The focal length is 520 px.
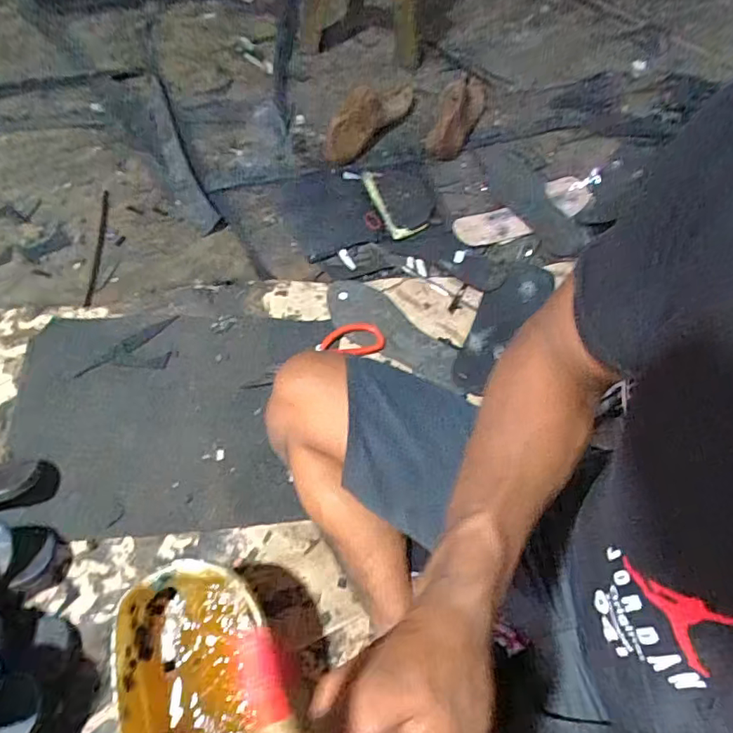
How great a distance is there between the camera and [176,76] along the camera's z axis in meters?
1.090

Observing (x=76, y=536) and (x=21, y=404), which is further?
(x=21, y=404)

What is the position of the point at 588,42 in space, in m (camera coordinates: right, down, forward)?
(0.470, -0.688, 1.104)

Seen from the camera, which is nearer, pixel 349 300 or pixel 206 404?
pixel 206 404

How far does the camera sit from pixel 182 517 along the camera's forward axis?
62.1cm

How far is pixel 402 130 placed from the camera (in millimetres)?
949

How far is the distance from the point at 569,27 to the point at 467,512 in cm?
119.9

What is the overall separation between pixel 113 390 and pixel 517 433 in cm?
54.0

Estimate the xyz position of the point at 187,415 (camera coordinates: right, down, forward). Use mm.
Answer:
(-231, 63, 671)

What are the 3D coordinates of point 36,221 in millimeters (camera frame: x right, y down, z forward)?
(-513, -226, 808)

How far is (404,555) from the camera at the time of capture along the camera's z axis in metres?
0.521

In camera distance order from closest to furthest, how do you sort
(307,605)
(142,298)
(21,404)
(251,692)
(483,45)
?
(251,692) < (307,605) < (21,404) < (142,298) < (483,45)

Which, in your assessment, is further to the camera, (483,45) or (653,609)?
(483,45)

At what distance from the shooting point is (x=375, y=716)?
0.231 m

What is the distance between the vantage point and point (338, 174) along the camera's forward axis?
2.949ft

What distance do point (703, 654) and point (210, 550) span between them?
0.502 m

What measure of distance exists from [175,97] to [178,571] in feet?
2.980

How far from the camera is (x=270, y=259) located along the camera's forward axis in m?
0.810

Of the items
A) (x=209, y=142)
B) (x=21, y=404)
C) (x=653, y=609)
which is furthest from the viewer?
(x=209, y=142)

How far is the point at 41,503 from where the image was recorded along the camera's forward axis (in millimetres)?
599

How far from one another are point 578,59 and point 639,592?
3.721ft

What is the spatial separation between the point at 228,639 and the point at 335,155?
74.2cm

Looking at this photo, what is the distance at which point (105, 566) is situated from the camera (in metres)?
0.585
